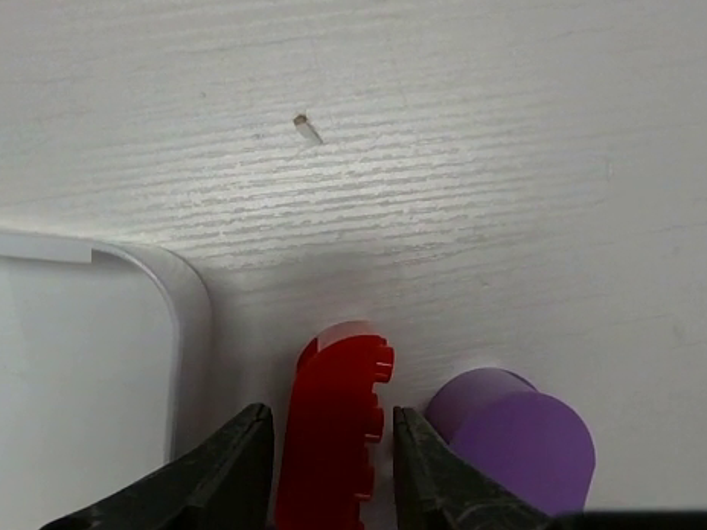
Which object is more distant from the gripper's fingertips, the plain purple lego near (514,431) or the white tray near (40,358)? white tray
If the white tray near (40,358) were picked up and set down at the red lego near (335,419), which way would it have moved across the image: left or right? right
